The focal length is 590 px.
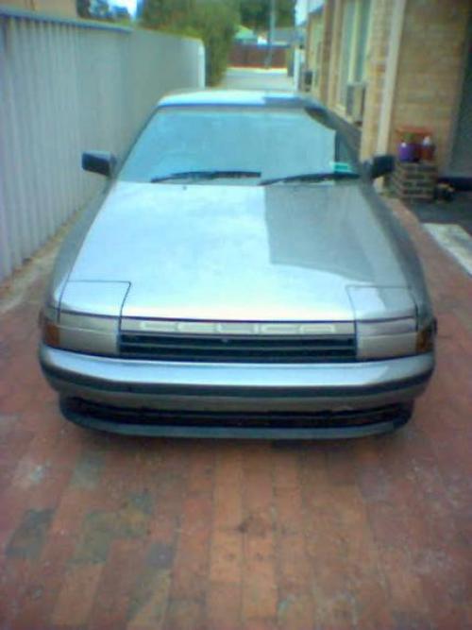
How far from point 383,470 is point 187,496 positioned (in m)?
0.94

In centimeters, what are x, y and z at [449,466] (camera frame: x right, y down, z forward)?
(103, 72, 284)

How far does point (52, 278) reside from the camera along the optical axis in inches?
110

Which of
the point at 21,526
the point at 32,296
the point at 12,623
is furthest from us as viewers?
the point at 32,296

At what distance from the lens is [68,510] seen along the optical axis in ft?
8.30

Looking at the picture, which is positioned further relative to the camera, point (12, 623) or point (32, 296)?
point (32, 296)

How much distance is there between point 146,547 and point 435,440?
1.55 metres

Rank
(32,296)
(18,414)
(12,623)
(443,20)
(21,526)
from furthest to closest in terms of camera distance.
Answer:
(443,20) > (32,296) > (18,414) > (21,526) > (12,623)

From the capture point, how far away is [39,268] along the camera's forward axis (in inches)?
204

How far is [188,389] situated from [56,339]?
633 millimetres

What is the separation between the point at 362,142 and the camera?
8.98 m

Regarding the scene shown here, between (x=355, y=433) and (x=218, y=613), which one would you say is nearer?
(x=218, y=613)

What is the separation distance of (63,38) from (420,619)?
6215 millimetres

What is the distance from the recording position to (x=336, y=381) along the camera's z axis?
243cm

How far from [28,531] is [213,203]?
6.36ft

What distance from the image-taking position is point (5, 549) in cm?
234

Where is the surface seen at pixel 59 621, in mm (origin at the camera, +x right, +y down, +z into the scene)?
(-616, 1073, 2066)

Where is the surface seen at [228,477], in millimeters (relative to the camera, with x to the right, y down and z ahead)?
(-33, 756, 2752)

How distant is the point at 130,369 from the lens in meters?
2.45

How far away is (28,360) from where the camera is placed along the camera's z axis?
3.69 meters

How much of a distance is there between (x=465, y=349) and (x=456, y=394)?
0.60m

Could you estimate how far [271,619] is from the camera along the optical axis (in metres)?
2.09

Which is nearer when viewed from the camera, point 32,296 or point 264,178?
point 264,178
